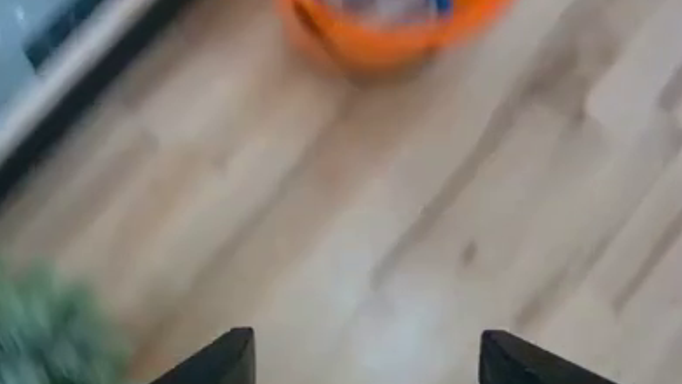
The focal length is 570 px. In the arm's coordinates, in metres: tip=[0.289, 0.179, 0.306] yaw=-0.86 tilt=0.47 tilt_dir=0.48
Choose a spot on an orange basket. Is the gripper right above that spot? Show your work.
Orange basket: at (332, 25)
Where the gripper would land: (287, 325)
Error right in the picture ≈ 0.015 m
Error up in the picture ≈ 0.155 m
Picture right, in the arm's axes = (cos(yaw), sin(yaw)) = (cos(-0.86), sin(-0.86)) = (0.652, -0.758)
Picture up, in the arm's axes = (-sin(yaw), cos(yaw)) = (0.758, 0.652)
Move = error right × picture right + error up × picture up = 0.015 × (0.652, -0.758) + 0.155 × (0.758, 0.652) = (0.127, 0.090) m
Goal = tip + move = (0.289, 0.179) + (0.127, 0.090) = (0.416, 0.269) m
Distance to move = √(0.127² + 0.090²) = 0.156 m
Lined up (within 0.02 m)? 0.156 ≥ 0.02, so no
